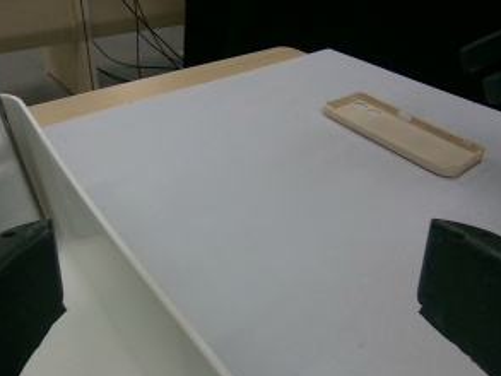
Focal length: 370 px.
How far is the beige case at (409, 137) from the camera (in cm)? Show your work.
Physical size ≈ 17.1 cm
Edges: (329, 101), (472, 166)
Size in pixels = √((472 − 329)² + (166 − 101)²) = 157 px
Depth = focal length × physical size ÷ size in pixels = 370 × 17.1 ÷ 157 = 40.3 cm
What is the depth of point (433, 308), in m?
0.09
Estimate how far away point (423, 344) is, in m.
0.23
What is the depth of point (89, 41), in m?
1.58
